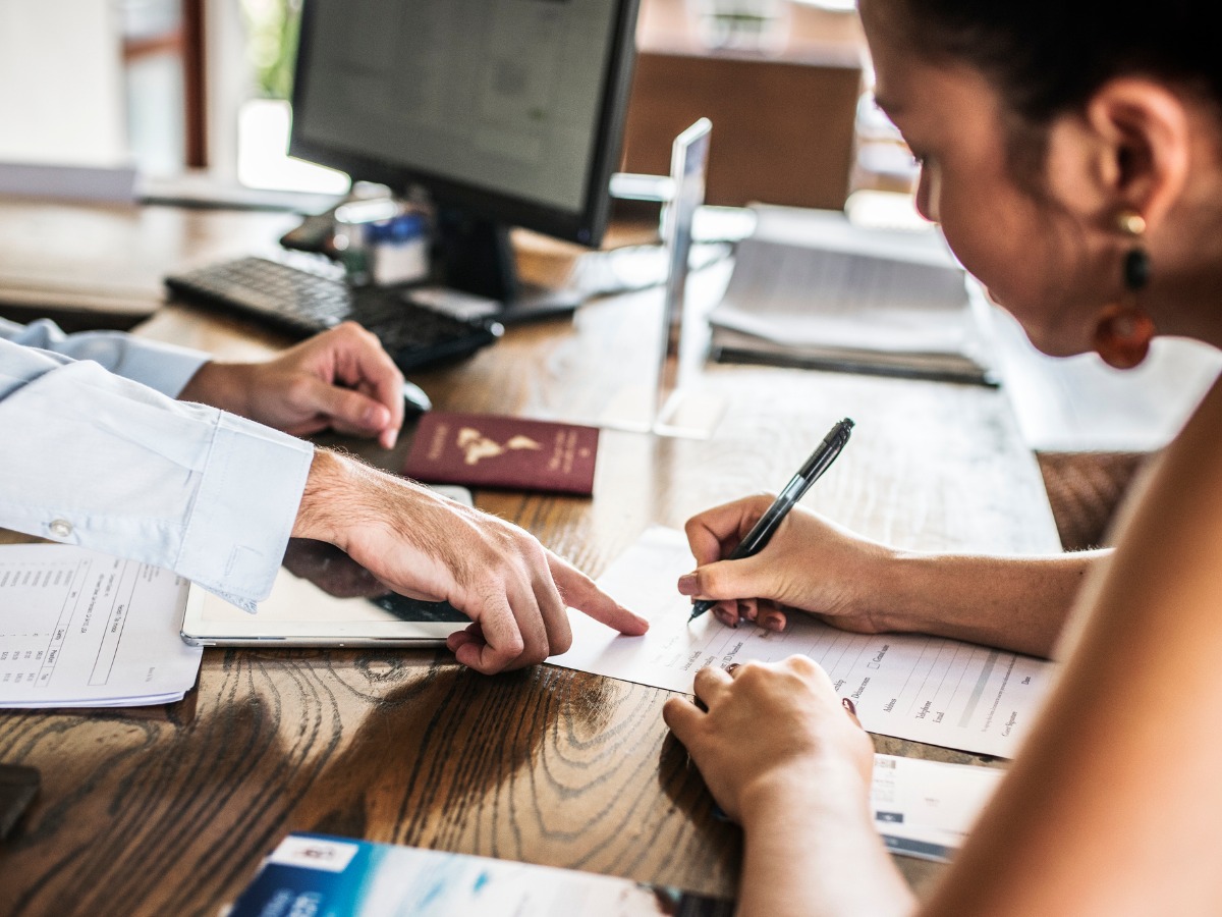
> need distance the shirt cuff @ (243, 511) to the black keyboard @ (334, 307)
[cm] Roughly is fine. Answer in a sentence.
Measured in 3D, the distance from the shirt cuff @ (243, 511) to the black keyboard @ (334, 307) is 53 centimeters.
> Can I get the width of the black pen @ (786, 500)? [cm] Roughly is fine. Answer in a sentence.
Side to side, the width of the black pen @ (786, 500) is about 1 centimeter.
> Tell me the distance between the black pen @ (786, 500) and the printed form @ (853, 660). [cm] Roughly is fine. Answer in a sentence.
The straight-line distance between the black pen @ (786, 500) and the printed form @ (853, 660) is 10 centimeters.
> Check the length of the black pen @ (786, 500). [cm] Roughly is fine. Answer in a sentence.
Based on the photo, the length of the black pen @ (786, 500) is estimated at 15 centimeters.
